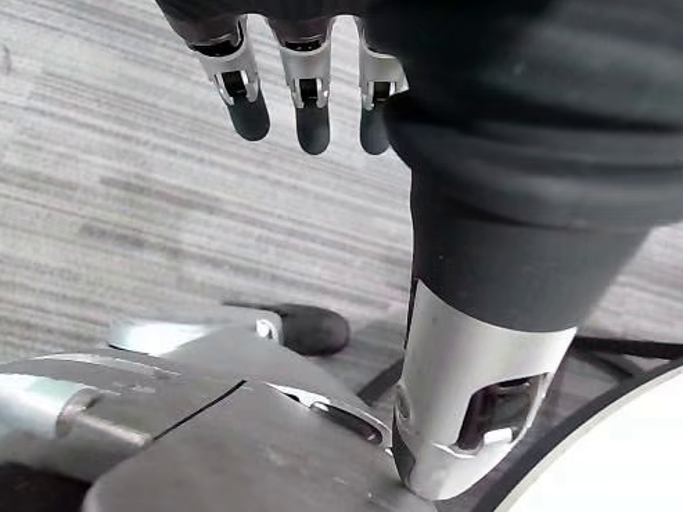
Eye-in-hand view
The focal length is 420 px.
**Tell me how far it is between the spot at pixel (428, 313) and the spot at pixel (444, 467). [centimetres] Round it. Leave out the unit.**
3

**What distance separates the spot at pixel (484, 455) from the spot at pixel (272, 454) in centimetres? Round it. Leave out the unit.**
4

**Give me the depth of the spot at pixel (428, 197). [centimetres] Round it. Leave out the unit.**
7

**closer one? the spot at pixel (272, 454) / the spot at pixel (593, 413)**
spot at pixel (272, 454)

